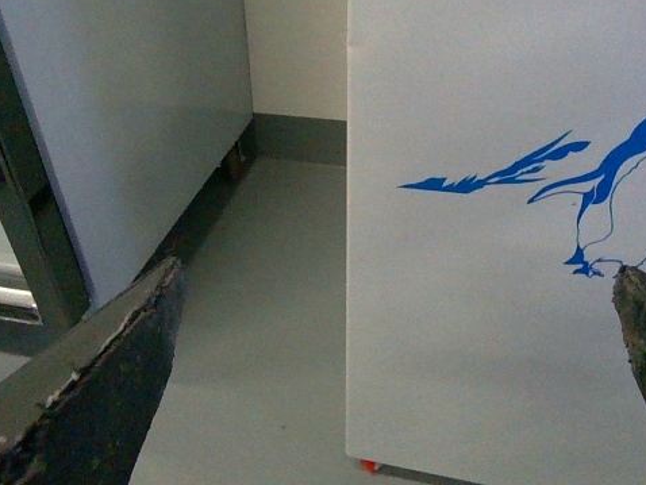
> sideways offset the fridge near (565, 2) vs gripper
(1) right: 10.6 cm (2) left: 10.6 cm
(1)
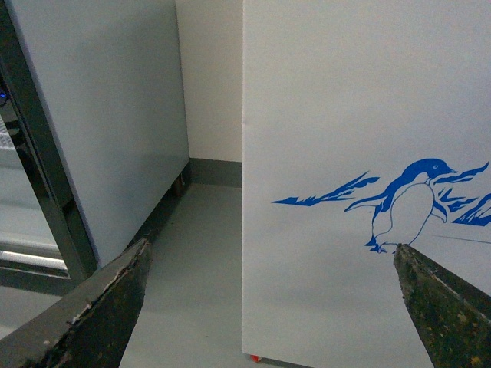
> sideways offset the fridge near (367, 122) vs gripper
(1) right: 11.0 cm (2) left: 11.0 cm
(1)
